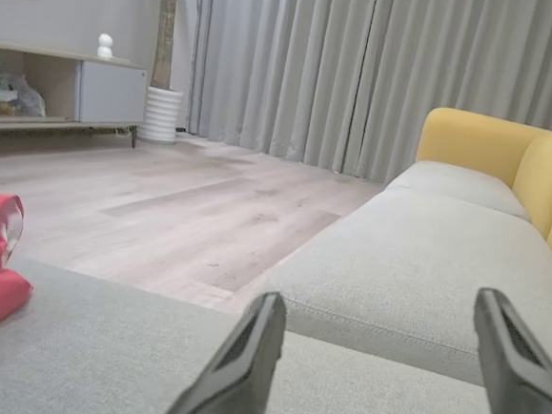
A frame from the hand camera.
Input: From where the camera stands, is the spot at pixel (x=339, y=38) or the spot at pixel (x=518, y=39) closer?
Output: spot at pixel (x=518, y=39)
Input: From where the camera stands, is the spot at pixel (x=383, y=33) or the spot at pixel (x=480, y=210) closer?
Output: spot at pixel (x=480, y=210)
Input: From where the camera stands, is the spot at pixel (x=333, y=325) or the spot at pixel (x=235, y=177) closer?
Output: spot at pixel (x=333, y=325)
